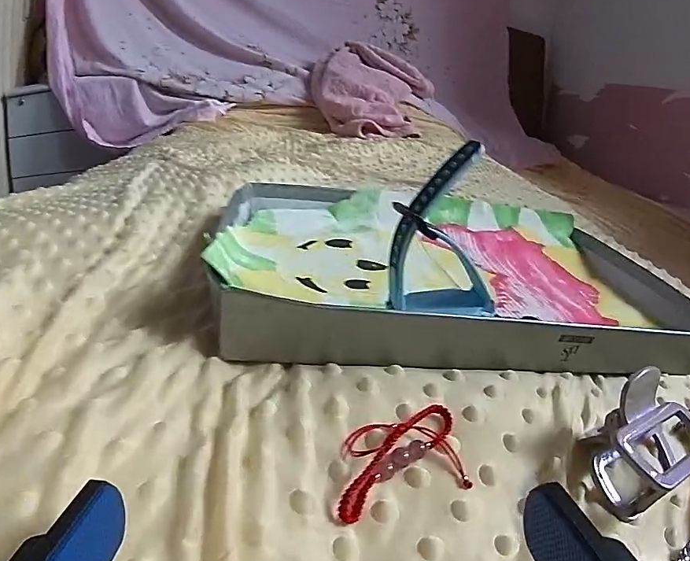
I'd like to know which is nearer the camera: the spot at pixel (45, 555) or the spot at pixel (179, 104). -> The spot at pixel (45, 555).
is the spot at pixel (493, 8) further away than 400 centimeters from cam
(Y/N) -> N.
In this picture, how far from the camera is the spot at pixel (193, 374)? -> 20.0 centimeters.
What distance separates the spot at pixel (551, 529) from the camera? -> 8.7 centimeters.
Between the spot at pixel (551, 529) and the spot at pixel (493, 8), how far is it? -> 200.2 centimeters.
